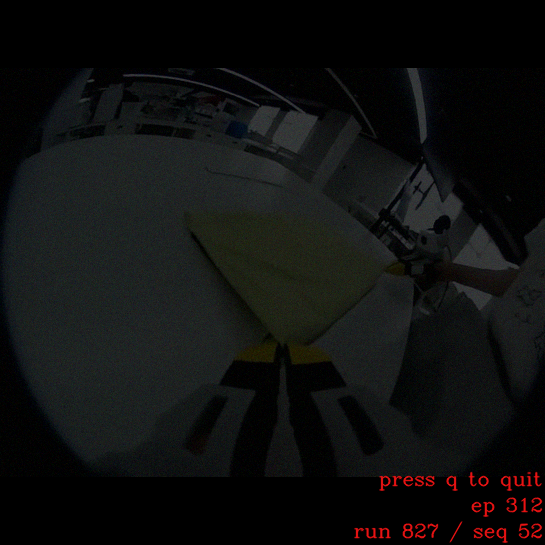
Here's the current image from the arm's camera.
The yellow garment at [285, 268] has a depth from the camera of 20.7 centimeters.
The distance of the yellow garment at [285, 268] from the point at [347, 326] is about 10.9 centimeters.
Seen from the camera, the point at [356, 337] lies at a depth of 20.1 centimeters.
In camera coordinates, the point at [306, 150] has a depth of 402.9 centimeters.
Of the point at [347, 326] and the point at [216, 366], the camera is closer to the point at [216, 366].
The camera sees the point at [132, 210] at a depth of 16.9 centimeters.
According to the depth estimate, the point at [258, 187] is 45.7 centimeters from the camera.
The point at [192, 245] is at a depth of 18.4 centimeters.
